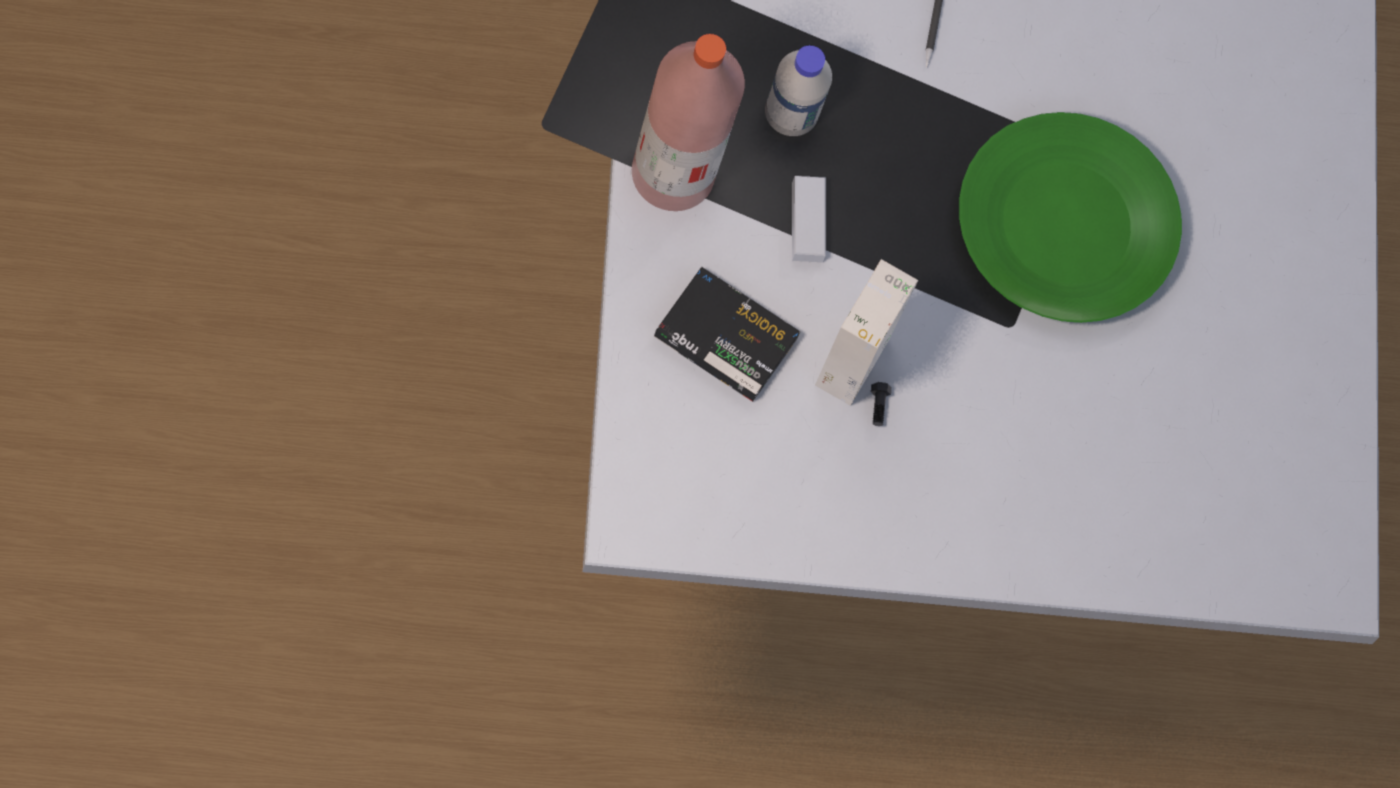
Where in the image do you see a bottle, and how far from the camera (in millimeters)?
[687, 124], 3831 millimeters

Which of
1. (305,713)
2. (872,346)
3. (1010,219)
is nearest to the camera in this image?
(872,346)

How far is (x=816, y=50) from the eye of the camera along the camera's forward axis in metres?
3.97

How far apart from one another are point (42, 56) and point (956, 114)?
4.662 ft

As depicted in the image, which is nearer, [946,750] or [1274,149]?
[1274,149]

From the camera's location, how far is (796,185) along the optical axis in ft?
13.26

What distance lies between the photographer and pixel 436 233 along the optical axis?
4.96 meters

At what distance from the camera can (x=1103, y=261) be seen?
160.46 inches

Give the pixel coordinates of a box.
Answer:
(727, 334)

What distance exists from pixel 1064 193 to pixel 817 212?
0.892ft

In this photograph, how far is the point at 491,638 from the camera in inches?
188.63

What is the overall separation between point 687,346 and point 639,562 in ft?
0.76

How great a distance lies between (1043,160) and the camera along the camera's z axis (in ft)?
13.47

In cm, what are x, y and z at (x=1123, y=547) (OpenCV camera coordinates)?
(43.6, 15.8, 397.4)

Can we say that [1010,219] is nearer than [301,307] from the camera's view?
Yes

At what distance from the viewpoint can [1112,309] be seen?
13.257 feet

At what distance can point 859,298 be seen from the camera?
3.85m

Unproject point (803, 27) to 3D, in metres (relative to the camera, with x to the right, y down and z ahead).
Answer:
(0.111, -0.392, 4.129)

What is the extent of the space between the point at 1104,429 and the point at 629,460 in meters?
0.50
